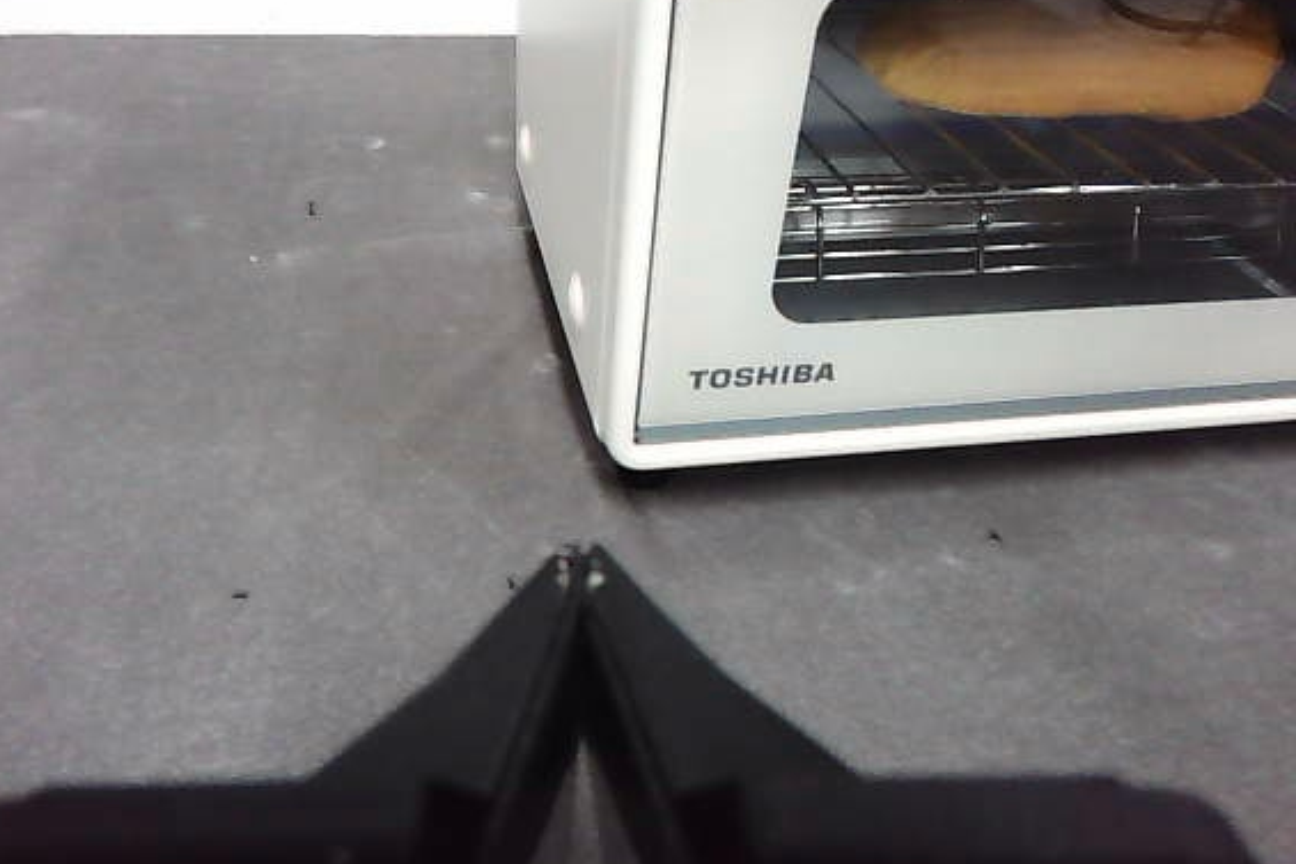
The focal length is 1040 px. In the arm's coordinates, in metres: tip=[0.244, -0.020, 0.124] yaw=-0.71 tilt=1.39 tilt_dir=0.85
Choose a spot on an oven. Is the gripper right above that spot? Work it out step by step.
Oven: pixel (597, 120)
Spot straight below the gripper: below the picture
Gap right in the picture ≈ 0.005 m
Gap up in the picture ≈ 0.174 m
Picture right, in the arm's axes = (cos(yaw), sin(yaw)) = (cos(-0.71), sin(-0.71)) = (0.758, -0.652)
Picture up, in the arm's axes = (-sin(yaw), cos(yaw)) = (0.652, 0.758)
Move = gap right × picture right + gap up × picture up = 0.005 × (0.758, -0.652) + 0.174 × (0.652, 0.758) = (0.117, 0.129) m
New position = tip + move = (0.244, -0.020) + (0.117, 0.129) = (0.361, 0.109) m
Length of the move = √(0.117² + 0.129²) = 0.174 m
Lined up (within 0.02 m)? 0.174 ≥ 0.02, so no
